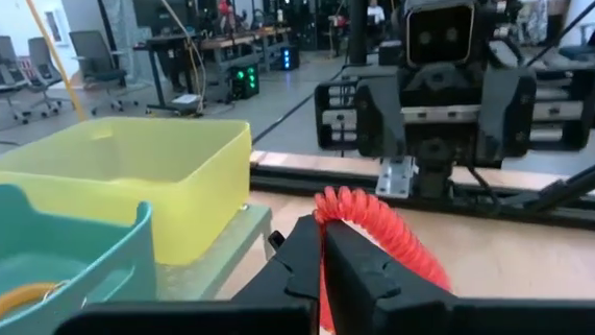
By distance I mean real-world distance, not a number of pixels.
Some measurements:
Query: Compute the norm of the vector from pixel (98,99) to pixel (305,139).
Result: 3.41 m
Query: Which is at less depth: pixel (253,47) or pixel (305,139)?
Result: pixel (305,139)
Query: Measure how far pixel (355,304) and pixel (158,18) are from each other.
Result: 4.55 m
Query: Depth of pixel (355,304) from the viewer?
Result: 0.07 m
